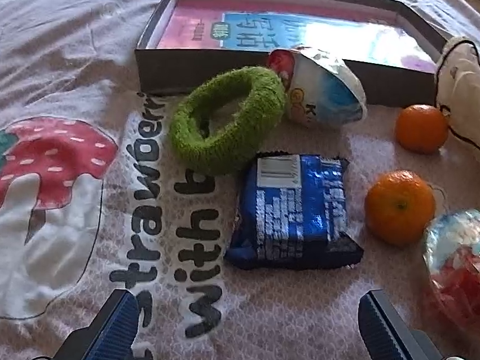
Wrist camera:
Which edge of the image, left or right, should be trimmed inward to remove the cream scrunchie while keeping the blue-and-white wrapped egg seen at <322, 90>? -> right
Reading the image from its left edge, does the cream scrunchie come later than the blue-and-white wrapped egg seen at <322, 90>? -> yes
